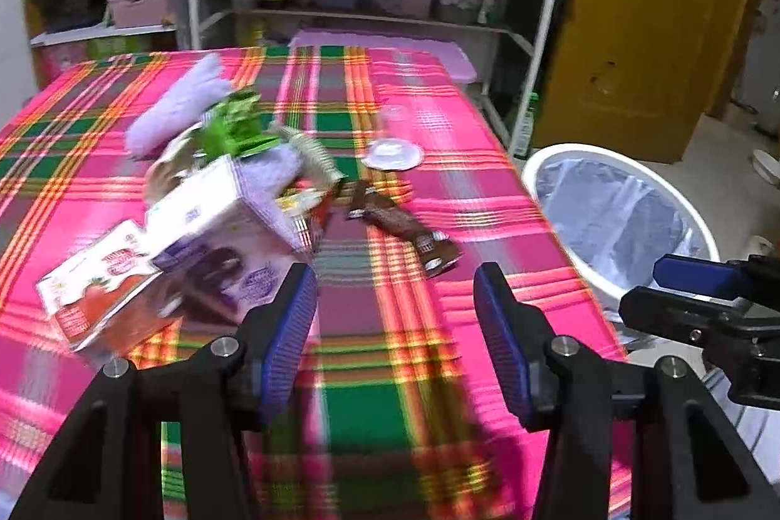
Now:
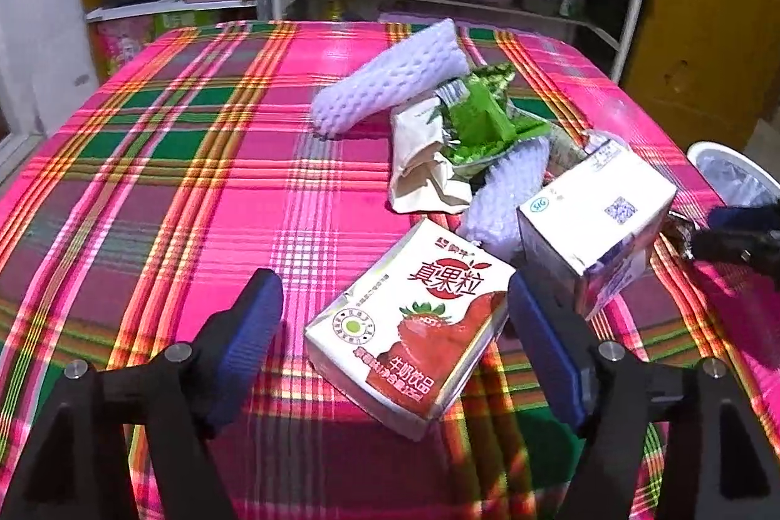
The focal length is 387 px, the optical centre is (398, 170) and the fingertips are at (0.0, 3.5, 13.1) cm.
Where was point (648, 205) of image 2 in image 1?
[211, 210]
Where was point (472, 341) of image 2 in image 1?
[115, 303]
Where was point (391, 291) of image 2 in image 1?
[87, 267]
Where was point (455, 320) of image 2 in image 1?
[111, 289]
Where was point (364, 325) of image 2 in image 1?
[64, 286]
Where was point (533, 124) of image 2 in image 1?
[264, 141]
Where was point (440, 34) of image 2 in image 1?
[199, 68]
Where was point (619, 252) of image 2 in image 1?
[185, 249]
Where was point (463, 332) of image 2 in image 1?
[112, 297]
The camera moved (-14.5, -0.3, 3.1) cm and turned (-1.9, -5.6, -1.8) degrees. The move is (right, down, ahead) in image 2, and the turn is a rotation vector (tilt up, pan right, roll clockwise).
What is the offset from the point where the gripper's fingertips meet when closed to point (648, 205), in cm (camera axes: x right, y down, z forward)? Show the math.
In image 1: (211, 210)
Lens distortion: too large to triangulate
Estimated depth ≈ 11.2 cm
Right of the camera ≈ 8.6 cm
Down from the camera ≈ 1.2 cm
From the fingertips = (right, down, depth) − fingertips = (8.6, 1.2, 11.2) − (0.0, 3.5, 13.1) = (8.6, -2.3, -1.9) cm
Between the fingers? no
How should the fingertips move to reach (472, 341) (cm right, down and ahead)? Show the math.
In image 1: (115, 303)
Lens distortion: too large to triangulate
Estimated depth ≈ 11.9 cm
Right of the camera ≈ 2.5 cm
Down from the camera ≈ 5.7 cm
From the fingertips = (right, down, depth) − fingertips = (2.5, 5.7, 11.9) − (0.0, 3.5, 13.1) = (2.5, 2.2, -1.2) cm
Between the fingers? no
